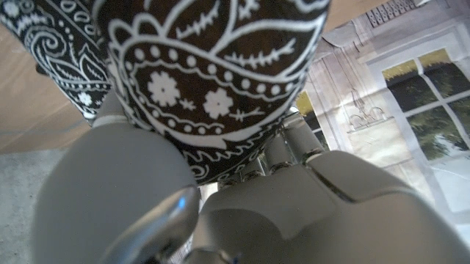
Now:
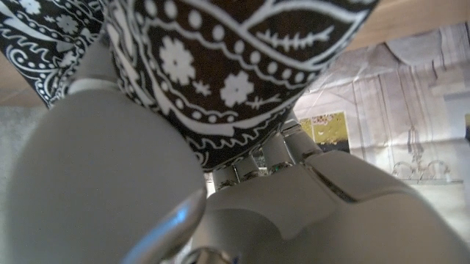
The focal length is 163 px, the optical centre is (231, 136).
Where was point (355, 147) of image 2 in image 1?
[320, 113]
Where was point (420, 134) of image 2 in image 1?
[359, 92]
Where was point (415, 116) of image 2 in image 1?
[353, 81]
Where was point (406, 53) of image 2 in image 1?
[336, 40]
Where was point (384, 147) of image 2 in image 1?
[339, 108]
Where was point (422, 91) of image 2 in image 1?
[352, 62]
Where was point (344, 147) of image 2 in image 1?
[312, 116]
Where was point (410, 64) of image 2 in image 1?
[340, 46]
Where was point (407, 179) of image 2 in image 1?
[359, 126]
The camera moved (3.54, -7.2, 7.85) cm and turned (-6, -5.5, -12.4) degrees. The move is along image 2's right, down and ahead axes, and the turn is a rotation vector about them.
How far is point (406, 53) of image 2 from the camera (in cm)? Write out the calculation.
In image 1: (336, 40)
Lens distortion: small, but non-square pixels can throw off triangulation
Estimated depth ≈ 36.8 cm
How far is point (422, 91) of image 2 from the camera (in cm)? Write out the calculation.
In image 1: (352, 62)
Lens distortion: small, but non-square pixels can throw off triangulation
Estimated depth ≈ 35.0 cm
